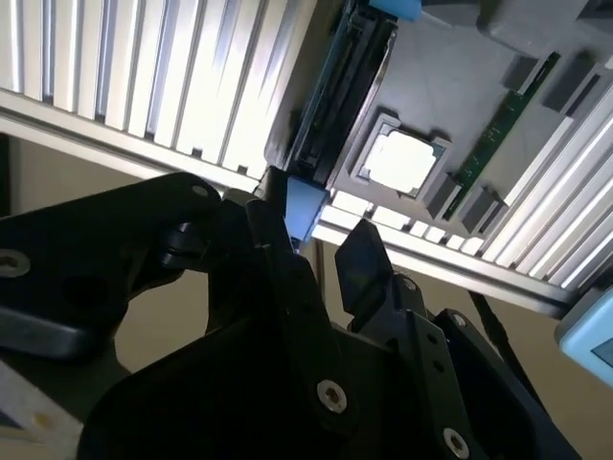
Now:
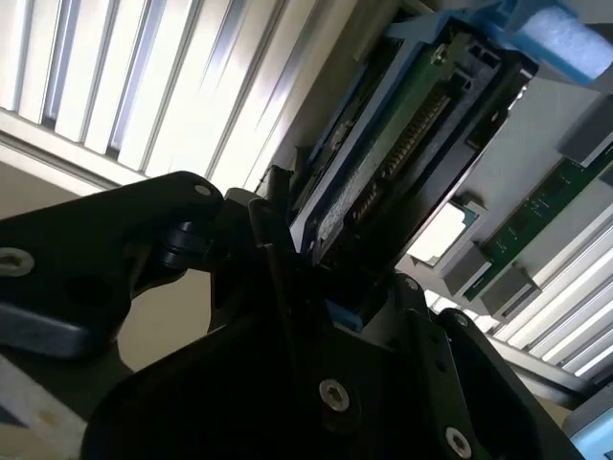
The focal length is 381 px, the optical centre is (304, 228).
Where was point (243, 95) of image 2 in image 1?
[245, 72]
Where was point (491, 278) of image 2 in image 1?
[462, 198]
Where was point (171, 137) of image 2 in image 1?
[194, 115]
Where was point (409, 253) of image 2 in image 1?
[393, 188]
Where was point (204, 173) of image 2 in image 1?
[222, 141]
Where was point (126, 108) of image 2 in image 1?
[157, 96]
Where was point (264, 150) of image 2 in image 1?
[266, 120]
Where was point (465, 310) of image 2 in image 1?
[453, 236]
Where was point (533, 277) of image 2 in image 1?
[505, 198]
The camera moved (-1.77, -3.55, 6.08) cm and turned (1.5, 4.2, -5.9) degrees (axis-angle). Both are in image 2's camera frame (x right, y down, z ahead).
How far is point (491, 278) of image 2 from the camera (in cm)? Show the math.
In image 1: (462, 198)
Lens distortion: small
With the camera's turn undone = (462, 198) rotated by (-1.5, -4.2, 5.9) degrees = (432, 223)
Shift in x = 432 − 491 = -59 px
Pixels from centre = 432 − 304 = 128 px
Depth = (focal length × move right − pixels from centre × move ahead) / shift = (381 × (-1.77) − 128 × 6.08) / (-59) = (-674.37 − 778.24) / (-59) = -1452.61 / (-59) = 24.6 cm
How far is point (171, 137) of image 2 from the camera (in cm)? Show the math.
In image 1: (194, 115)
Lens distortion: small
With the camera's turn undone = (194, 115) rotated by (-1.5, -4.2, 5.9) degrees = (176, 111)
Shift in y = 111 − 137 = -26 px
Pixels from centre = 111 − 228 = -117 px
Depth = (focal length × move down − pixels from centre × move ahead) / shift = (381 × (-3.55) − (-117) × 6.08) / (-26) = (-1352.55 − (-711.36)) / (-26) = -641.19 / (-26) = 24.7 cm
